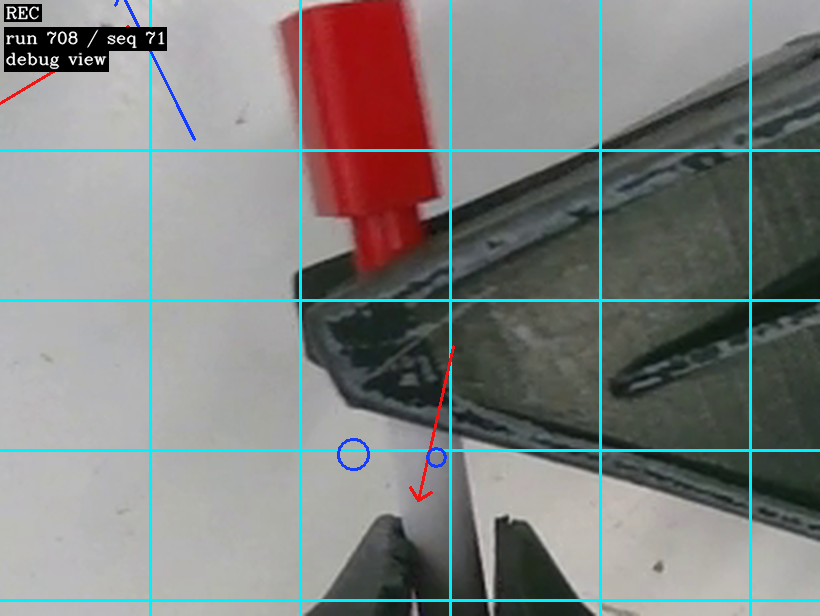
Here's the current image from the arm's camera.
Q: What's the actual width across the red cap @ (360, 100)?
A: 14 mm
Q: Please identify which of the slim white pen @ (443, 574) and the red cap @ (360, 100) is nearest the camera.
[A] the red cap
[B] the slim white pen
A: A
